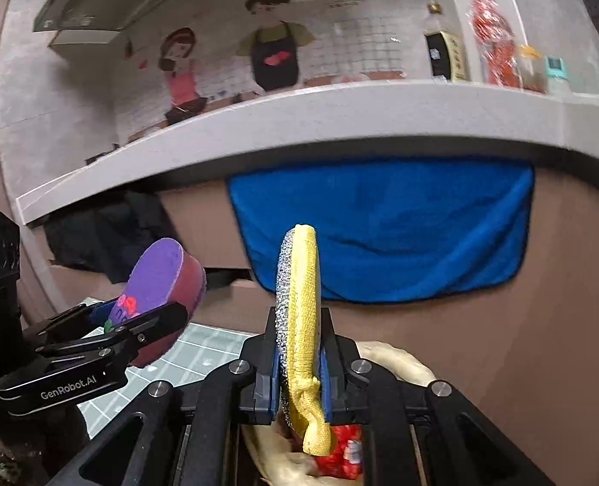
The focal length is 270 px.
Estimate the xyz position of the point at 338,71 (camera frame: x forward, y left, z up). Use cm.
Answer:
(68.9, -11.9, 53.1)

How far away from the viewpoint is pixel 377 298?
1.039ft

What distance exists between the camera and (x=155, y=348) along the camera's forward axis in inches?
5.42

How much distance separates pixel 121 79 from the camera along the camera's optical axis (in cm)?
85.1

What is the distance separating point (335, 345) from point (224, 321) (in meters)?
0.384

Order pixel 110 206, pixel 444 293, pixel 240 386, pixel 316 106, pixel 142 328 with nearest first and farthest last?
pixel 240 386, pixel 142 328, pixel 316 106, pixel 444 293, pixel 110 206

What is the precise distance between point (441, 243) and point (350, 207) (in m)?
0.112

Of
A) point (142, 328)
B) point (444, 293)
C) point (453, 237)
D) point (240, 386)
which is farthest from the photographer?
point (444, 293)

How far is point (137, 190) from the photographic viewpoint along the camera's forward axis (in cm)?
35.8

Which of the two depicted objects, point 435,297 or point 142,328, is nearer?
point 142,328

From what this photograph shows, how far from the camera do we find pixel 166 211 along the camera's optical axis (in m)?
0.363

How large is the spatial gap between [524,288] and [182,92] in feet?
3.773

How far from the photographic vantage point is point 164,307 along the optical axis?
0.145m

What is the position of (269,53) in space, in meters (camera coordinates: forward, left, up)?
(0.707, 0.099, 0.625)

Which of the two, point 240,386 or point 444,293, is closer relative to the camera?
point 240,386

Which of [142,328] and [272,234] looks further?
[272,234]

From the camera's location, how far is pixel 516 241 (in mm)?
238

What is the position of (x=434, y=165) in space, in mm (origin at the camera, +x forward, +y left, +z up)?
(237, -137, 79)

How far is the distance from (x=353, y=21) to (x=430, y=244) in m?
0.758

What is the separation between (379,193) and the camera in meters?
0.265

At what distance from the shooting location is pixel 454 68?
1.350 ft

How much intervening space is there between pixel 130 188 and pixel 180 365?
0.975 ft

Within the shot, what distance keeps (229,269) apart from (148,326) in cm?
25.6
